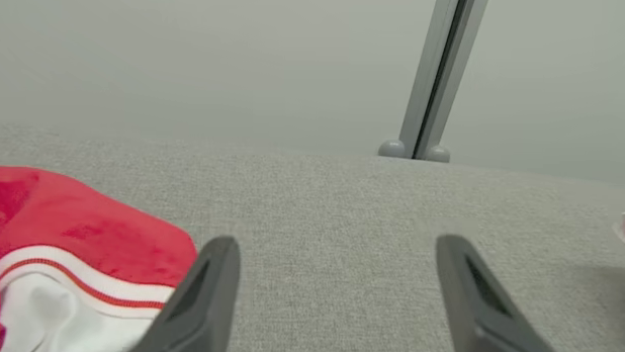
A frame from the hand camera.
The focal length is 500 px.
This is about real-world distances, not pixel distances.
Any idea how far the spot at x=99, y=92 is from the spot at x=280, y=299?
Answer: 0.533 m
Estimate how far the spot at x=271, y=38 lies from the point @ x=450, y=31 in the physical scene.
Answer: 0.237 m
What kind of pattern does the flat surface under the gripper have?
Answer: It has a fine, speckled grey texture.
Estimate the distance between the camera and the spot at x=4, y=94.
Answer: 0.656 m
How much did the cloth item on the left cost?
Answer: The photo can't tell me what it cost.
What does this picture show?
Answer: Two dark gripper fingers reach over a speckled grey surface, with a red and white fabric item on the left and a pale panel with a grey metal frame strip behind.
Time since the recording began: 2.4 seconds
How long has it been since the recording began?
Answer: It has been 2.4 seconds since the recording began.
